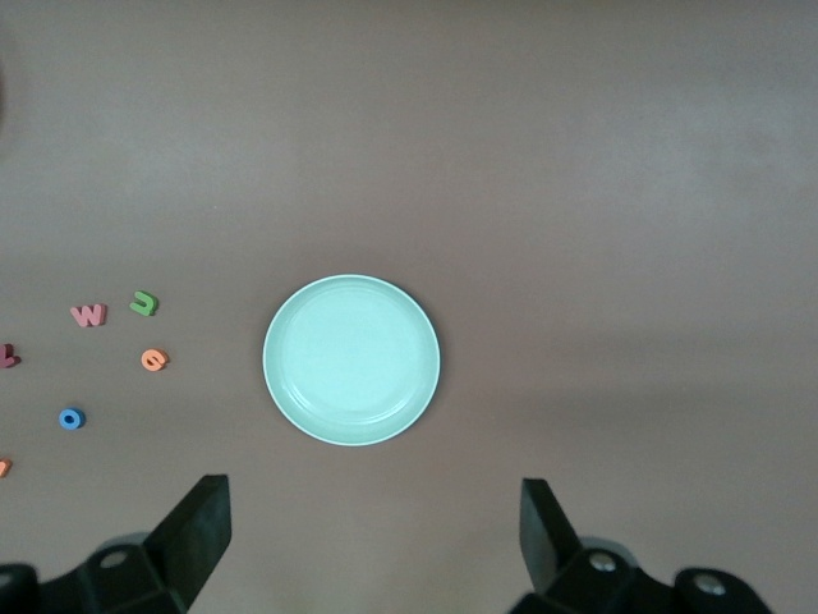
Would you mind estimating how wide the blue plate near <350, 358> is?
Approx. 19.7 centimetres
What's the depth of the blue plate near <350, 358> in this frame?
Approx. 57.5 centimetres
